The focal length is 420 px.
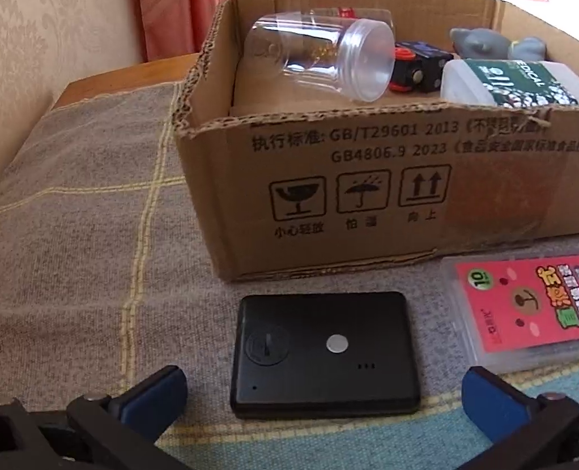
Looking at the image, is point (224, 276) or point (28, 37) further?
point (28, 37)

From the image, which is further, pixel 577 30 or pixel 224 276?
pixel 577 30

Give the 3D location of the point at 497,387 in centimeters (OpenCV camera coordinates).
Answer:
(6.0, 4.3, 10.5)

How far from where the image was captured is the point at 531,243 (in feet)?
0.620

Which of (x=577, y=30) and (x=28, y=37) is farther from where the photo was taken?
(x=577, y=30)

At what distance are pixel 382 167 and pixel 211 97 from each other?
0.093 meters

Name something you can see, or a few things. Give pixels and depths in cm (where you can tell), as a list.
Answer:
- cardboard box (443, 195): 16.0 cm
- pink card case (539, 312): 15.1 cm
- clear jar (323, 54)

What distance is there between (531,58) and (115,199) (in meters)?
0.299

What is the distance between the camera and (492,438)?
103 millimetres

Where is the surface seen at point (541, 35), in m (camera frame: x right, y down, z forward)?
(0.198, -0.168, 0.270)

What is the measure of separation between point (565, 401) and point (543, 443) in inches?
0.79

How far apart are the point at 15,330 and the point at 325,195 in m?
0.156

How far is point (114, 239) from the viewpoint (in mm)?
208

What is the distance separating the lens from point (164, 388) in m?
0.119

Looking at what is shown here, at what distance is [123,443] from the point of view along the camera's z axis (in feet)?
0.234

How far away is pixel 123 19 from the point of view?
65.3 cm

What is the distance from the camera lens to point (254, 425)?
14.0 cm

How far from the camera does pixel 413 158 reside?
5.73 inches
